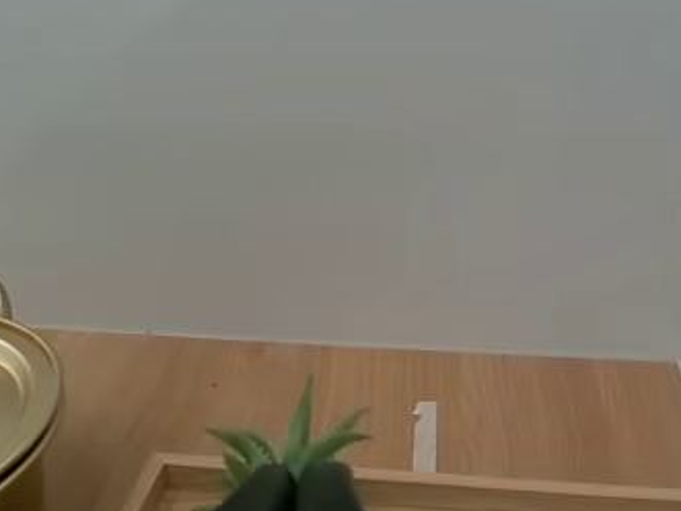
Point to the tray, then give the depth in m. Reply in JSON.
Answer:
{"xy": [634, 501], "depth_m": 0.351}

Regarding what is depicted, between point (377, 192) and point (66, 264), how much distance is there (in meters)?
0.209

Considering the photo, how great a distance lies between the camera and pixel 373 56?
44.5 cm

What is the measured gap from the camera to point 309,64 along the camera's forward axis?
0.452 m

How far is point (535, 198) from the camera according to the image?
468mm

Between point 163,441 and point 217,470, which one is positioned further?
point 163,441

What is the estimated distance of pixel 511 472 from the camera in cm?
40.4

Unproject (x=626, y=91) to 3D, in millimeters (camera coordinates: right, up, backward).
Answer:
(159, 91, -435)

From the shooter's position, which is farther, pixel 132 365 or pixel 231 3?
pixel 132 365

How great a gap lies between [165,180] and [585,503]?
303 millimetres

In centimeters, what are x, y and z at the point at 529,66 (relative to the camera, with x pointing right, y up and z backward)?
(10.4, 10.3, -43.6)

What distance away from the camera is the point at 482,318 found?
506 millimetres

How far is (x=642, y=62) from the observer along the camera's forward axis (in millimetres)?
427

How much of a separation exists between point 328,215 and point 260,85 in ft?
0.283

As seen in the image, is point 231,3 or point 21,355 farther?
point 231,3

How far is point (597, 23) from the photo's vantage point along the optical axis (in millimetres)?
422

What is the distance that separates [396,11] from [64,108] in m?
0.202

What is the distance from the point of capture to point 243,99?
18.30 inches
